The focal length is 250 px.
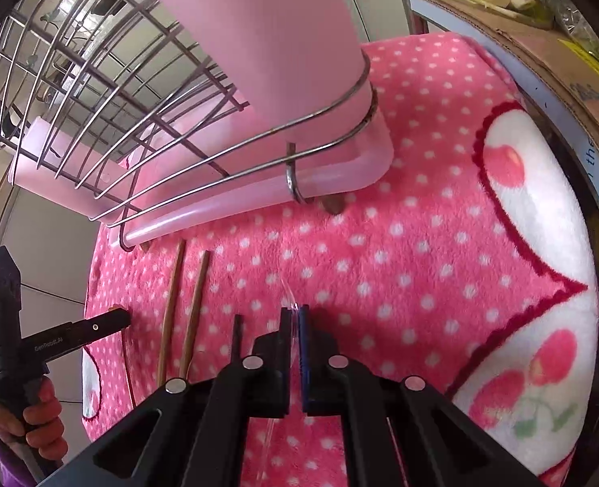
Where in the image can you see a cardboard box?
(534,44)

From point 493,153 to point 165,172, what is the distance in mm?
248

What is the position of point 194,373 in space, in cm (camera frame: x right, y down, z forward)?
(-7.3, 9.0, 14.5)

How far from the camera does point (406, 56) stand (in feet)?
0.51

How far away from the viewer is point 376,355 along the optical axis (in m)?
0.11

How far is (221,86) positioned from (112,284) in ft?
0.82

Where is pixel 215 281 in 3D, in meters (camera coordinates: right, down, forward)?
(-0.058, 0.026, 0.164)

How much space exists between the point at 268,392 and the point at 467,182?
142 mm

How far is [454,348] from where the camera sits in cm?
9.2

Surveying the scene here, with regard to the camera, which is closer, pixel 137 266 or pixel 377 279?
pixel 377 279

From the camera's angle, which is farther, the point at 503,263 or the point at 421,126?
the point at 421,126

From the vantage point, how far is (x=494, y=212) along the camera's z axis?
10.3 cm

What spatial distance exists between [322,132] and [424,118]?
0.290ft

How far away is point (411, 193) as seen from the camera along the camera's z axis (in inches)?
5.05

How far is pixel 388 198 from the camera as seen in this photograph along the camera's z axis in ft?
0.44

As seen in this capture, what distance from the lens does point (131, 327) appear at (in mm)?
191

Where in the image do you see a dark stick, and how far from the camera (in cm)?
(237, 339), 14.0 cm

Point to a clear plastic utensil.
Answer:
(296, 321)

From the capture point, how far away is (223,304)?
15.5cm
